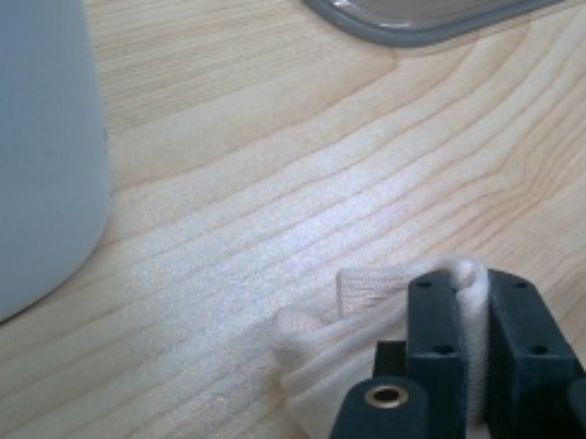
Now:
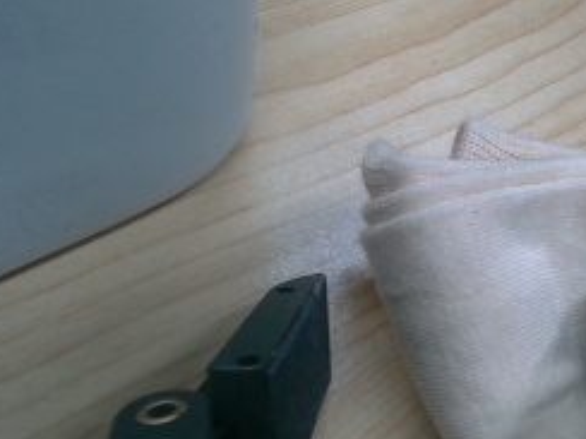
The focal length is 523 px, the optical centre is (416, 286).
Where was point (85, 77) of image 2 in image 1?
out of view
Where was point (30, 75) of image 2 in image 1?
out of view
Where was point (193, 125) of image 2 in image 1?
[39, 241]
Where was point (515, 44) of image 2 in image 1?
[387, 119]
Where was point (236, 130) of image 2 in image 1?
[95, 233]
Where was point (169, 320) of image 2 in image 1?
out of view
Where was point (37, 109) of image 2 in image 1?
out of view
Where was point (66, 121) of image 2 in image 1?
out of view
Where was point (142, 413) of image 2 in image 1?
on the gripper
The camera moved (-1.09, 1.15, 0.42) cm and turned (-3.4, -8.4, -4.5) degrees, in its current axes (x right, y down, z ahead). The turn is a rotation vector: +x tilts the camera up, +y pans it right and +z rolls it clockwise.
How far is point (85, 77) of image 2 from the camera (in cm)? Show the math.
Same point in image 1: out of view, so can't triangulate
Depth ~ 7.2 cm
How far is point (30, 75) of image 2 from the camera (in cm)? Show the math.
Same point in image 1: out of view, so can't triangulate
Depth ~ 6.7 cm
